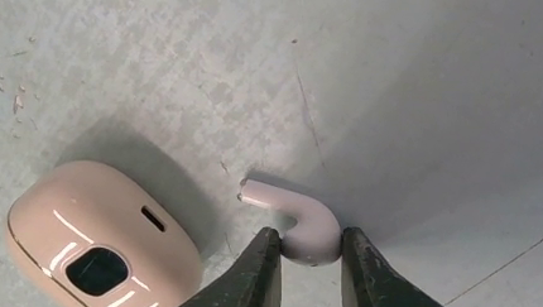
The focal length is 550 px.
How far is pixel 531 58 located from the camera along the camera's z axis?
0.11 meters

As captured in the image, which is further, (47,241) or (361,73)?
(47,241)

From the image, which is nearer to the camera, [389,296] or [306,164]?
[389,296]

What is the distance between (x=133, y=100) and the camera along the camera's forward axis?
0.14 m

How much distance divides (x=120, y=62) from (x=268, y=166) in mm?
45

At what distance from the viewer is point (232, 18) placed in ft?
0.41

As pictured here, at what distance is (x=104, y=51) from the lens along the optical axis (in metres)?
0.14

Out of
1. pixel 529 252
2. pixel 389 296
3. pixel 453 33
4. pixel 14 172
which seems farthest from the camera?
pixel 14 172

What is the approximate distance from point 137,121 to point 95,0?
32 mm

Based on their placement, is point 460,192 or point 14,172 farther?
point 14,172

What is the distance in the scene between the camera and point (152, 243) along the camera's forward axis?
14.5cm

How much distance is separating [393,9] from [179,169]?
7.2cm

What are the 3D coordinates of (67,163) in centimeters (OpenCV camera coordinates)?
(-5.4, 0.3, 14.9)

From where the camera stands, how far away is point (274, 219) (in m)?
0.15

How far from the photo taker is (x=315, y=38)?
12.3 centimetres

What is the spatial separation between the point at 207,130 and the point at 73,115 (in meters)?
0.04

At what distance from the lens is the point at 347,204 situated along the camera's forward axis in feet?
0.47

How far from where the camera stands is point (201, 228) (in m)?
0.16

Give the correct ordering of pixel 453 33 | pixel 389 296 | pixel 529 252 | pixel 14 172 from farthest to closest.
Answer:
1. pixel 14 172
2. pixel 529 252
3. pixel 453 33
4. pixel 389 296

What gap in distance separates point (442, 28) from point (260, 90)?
4.4 cm

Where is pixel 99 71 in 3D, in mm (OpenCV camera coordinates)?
(-43, -21, 142)

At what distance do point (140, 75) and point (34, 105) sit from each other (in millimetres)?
35

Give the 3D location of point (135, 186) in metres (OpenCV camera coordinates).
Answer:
(-0.036, 0.009, 0.150)
